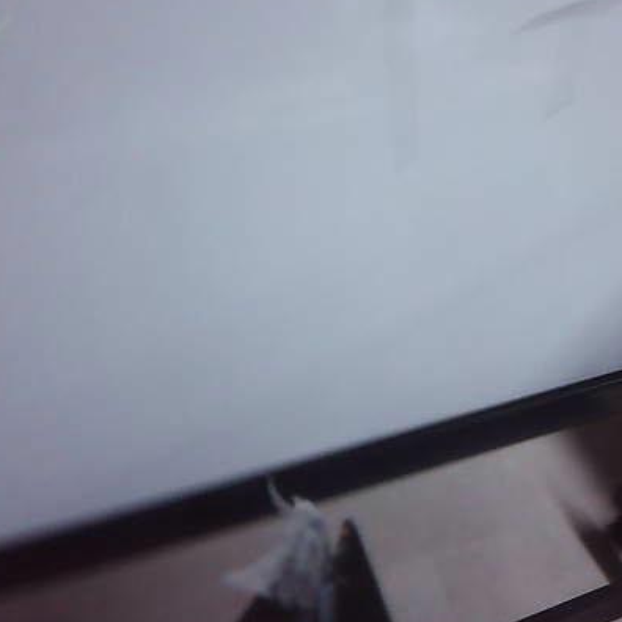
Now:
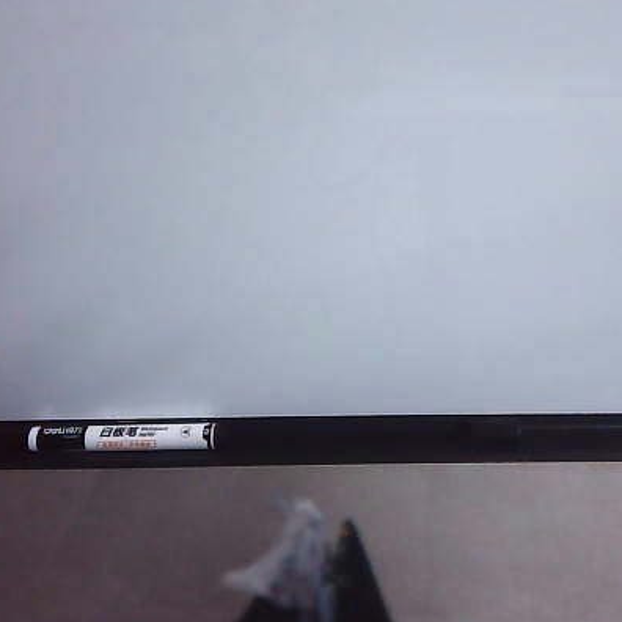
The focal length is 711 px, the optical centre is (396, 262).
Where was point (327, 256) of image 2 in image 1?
[8, 400]
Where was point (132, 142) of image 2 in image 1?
out of view
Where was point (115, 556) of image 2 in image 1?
out of view
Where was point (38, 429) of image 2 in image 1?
out of view
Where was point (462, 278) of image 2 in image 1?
[158, 386]
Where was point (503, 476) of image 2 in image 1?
[236, 549]
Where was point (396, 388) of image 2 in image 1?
[118, 494]
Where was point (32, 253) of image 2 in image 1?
out of view
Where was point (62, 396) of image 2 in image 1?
out of view
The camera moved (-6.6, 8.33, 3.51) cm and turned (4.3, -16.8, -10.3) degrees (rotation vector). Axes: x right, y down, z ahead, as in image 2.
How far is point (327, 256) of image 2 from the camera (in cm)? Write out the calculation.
Same point in image 1: (8, 400)
Lens distortion: small
With the camera's turn undone = (8, 400) rotated by (-4.3, 16.8, 10.3) degrees = (223, 391)
Disparity in y = 391 − 256 = 135 px
Pixels from centre = 391 − 262 = 129 px
Depth = (focal length × move down − pixels from centre × move ahead) ÷ disparity = (711 × 8.33 − 129 × 3.51) ÷ 135 = (5922.63 − 452.79) ÷ 135 = 5469.84 ÷ 135 = 40.5 cm
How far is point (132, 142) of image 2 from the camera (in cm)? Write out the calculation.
Same point in image 1: out of view, so can't triangulate
Depth ≈ 37.7 cm
